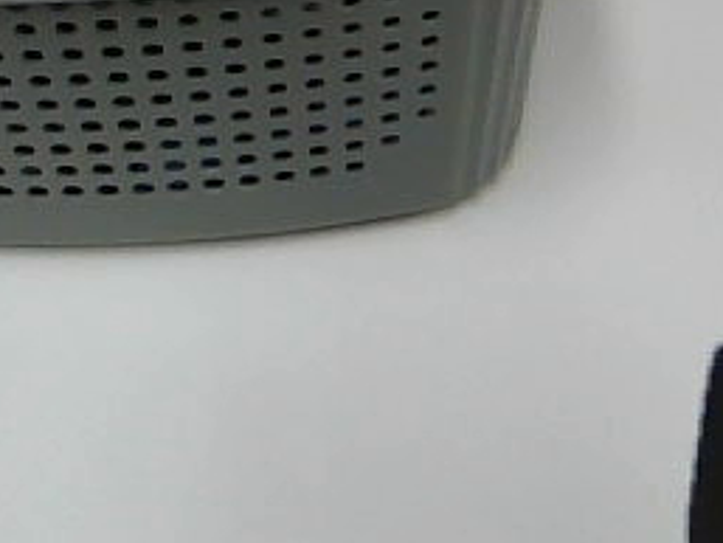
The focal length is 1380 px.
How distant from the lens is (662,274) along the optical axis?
0.43 metres

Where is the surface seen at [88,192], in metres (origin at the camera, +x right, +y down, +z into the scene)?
(-0.078, -0.022, 0.396)

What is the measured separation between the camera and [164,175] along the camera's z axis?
39.1 centimetres

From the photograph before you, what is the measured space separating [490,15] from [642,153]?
0.11m

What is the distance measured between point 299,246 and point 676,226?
11.6 cm

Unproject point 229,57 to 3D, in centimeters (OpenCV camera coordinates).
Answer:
(-3.4, -5.4, 34.9)

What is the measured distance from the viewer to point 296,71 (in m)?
0.36

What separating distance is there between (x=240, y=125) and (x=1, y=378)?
0.10m

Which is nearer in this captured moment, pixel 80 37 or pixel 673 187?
pixel 80 37

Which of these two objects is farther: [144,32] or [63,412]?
[63,412]

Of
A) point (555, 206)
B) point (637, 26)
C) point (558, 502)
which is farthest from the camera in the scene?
point (637, 26)

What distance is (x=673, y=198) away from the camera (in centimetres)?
44.1

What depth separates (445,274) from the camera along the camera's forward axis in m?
0.42

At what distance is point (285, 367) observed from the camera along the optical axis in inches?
16.06

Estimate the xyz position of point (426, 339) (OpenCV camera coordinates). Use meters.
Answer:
(0.019, 0.019, 0.413)

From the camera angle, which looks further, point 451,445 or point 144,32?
point 451,445

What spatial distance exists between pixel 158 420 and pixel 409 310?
80mm

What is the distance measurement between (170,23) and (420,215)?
0.13m

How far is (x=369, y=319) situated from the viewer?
0.42 metres

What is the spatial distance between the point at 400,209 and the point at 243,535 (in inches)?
4.28

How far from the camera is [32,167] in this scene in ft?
1.26

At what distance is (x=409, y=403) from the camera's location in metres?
0.40

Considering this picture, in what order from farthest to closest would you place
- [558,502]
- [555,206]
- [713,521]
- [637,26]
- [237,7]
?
[637,26] → [555,206] → [558,502] → [237,7] → [713,521]
